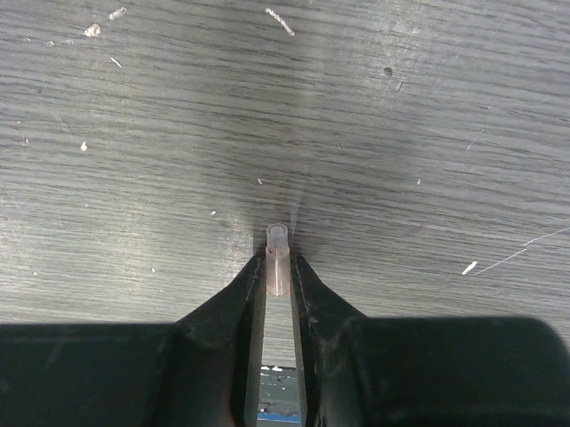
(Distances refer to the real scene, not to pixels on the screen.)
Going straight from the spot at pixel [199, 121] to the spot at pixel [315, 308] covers 3 inches.
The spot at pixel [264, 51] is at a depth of 4 inches.
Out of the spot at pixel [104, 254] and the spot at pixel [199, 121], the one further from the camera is the spot at pixel [104, 254].
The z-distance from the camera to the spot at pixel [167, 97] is 4 inches.
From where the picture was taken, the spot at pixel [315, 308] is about 3 inches away.
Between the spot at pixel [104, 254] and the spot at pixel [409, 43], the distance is 5 inches.
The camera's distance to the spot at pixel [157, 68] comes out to 4 inches.
